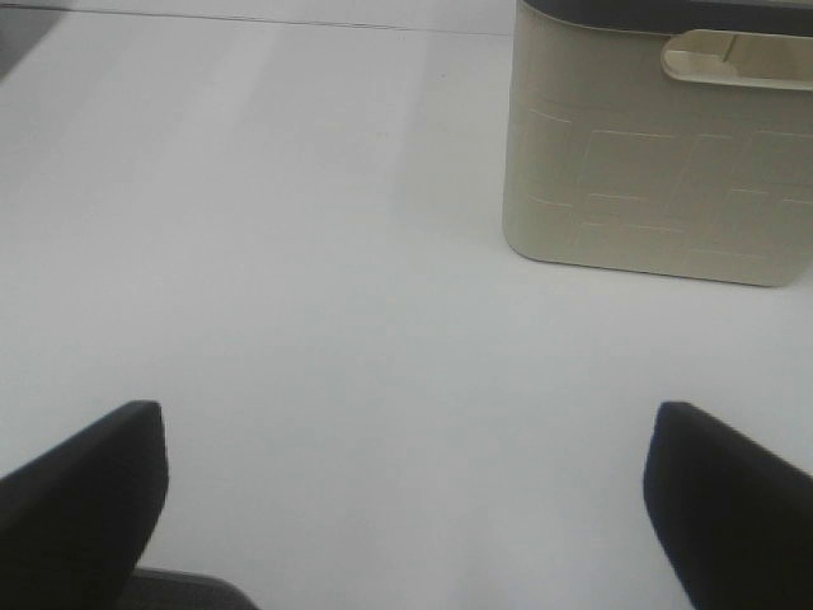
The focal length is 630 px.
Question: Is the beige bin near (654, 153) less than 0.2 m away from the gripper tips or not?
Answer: nope

